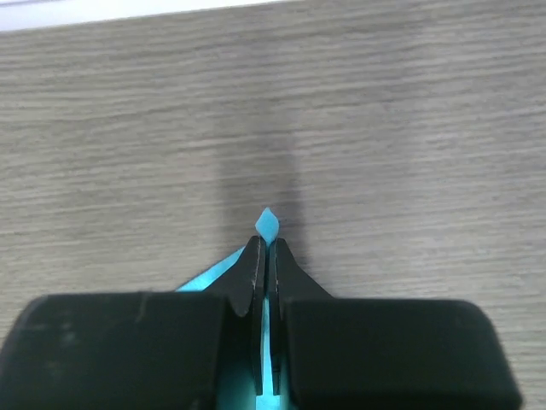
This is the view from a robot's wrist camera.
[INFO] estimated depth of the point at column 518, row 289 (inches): 5.9
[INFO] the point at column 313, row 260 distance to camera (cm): 15.5
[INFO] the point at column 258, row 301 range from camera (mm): 79
